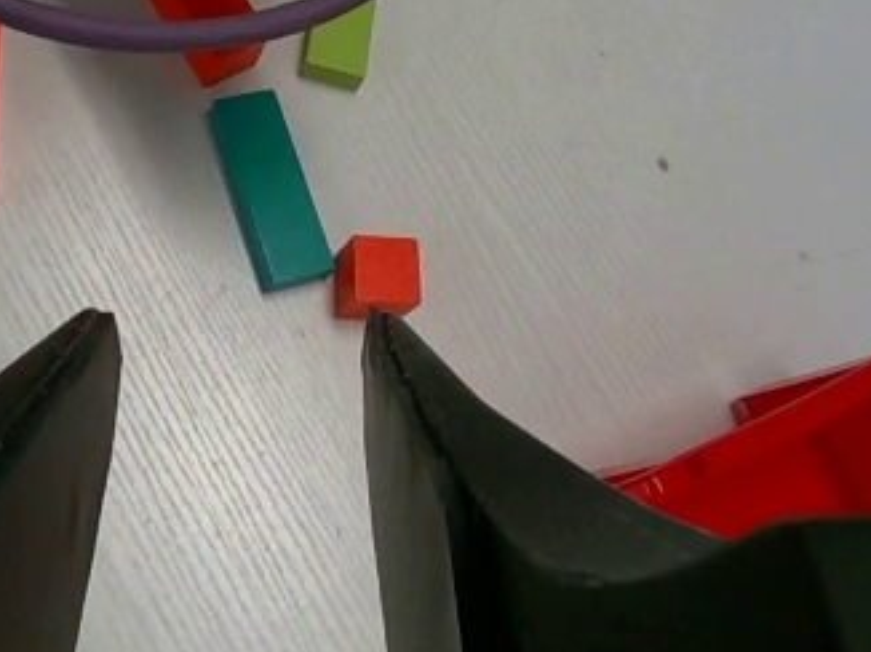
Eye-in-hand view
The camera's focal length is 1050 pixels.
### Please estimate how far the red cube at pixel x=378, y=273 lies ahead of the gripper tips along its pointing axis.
14.0 centimetres.

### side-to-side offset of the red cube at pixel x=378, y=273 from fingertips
Right by 3.9 centimetres.

